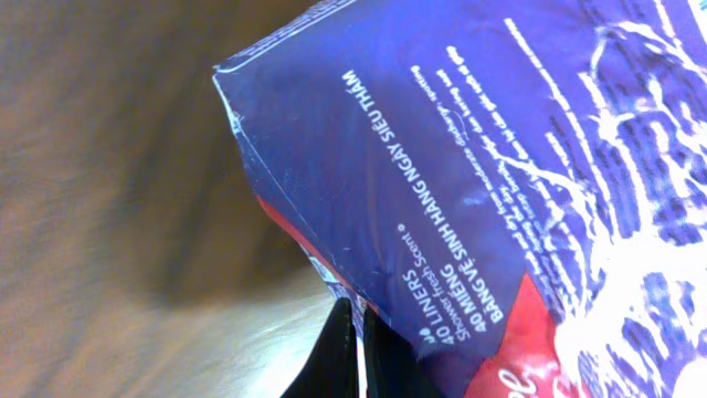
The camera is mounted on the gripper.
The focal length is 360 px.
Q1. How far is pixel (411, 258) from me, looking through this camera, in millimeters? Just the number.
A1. 72

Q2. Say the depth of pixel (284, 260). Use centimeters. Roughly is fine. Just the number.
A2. 12

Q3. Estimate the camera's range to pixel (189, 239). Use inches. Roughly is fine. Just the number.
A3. 4

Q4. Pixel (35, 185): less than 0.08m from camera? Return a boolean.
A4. false

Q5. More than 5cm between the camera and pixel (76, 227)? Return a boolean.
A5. true

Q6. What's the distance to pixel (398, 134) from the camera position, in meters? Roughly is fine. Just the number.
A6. 0.07

